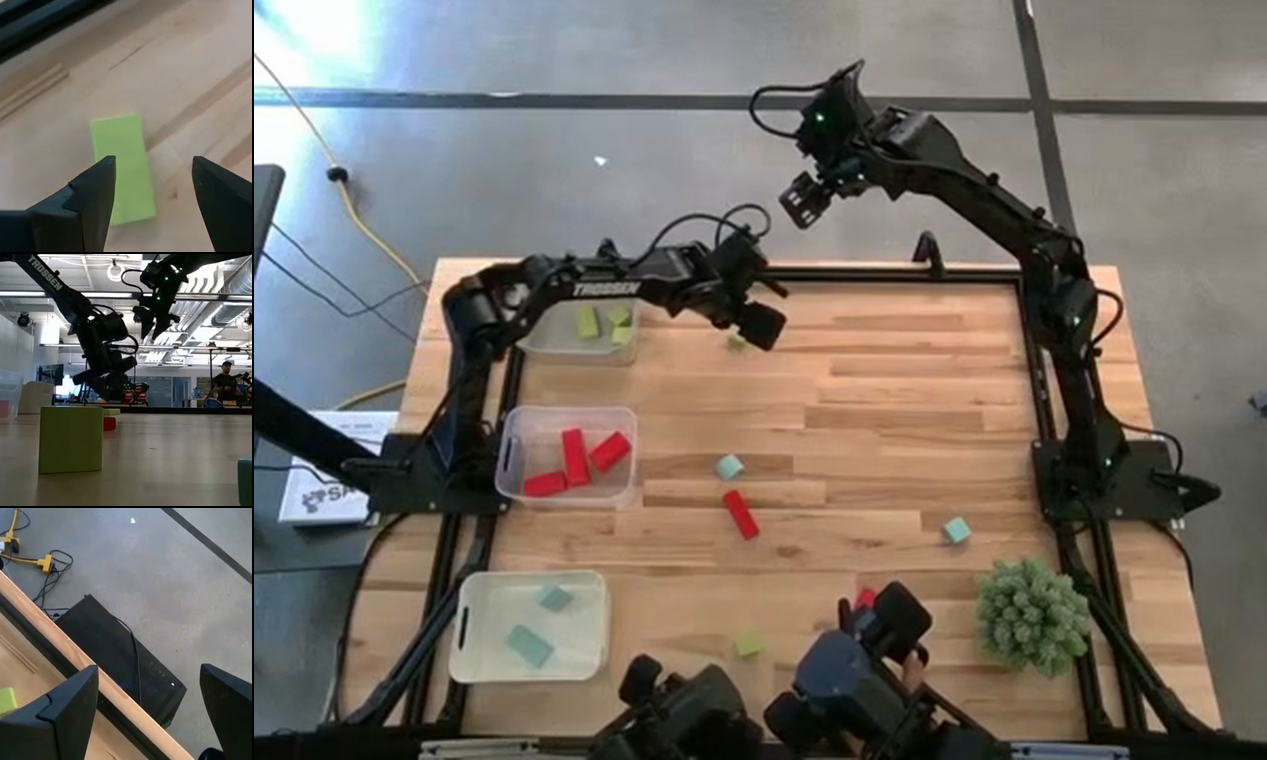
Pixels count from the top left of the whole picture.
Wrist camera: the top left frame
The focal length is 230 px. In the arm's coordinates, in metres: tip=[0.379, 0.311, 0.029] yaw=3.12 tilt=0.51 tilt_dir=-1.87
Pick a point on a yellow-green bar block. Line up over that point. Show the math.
Yellow-green bar block: at (121, 168)
Spot straight below the gripper: (147, 165)
Offset right in the image ≈ -0.016 m
Offset up in the image ≈ -0.001 m
Image right, in the arm's axes = (cos(yaw), sin(yaw)) = (cos(3.12), sin(3.12)) = (-1.000, 0.022)
Image up, in the arm's axes = (-sin(yaw), cos(yaw)) = (-0.022, -1.000)
Move = offset right × image right + offset up × image up = -0.016 × (-1.000, 0.022) + (-0.001) × (-0.022, -1.000) = (0.016, 0.001) m
New position = tip + move = (0.379, 0.311) + (0.016, 0.001) = (0.395, 0.312) m
Length of the move = √(0.016² + 0.001²) = 0.016 m
Lined up before moving (within 0.02 m)? 0.016 < 0.02, so yes
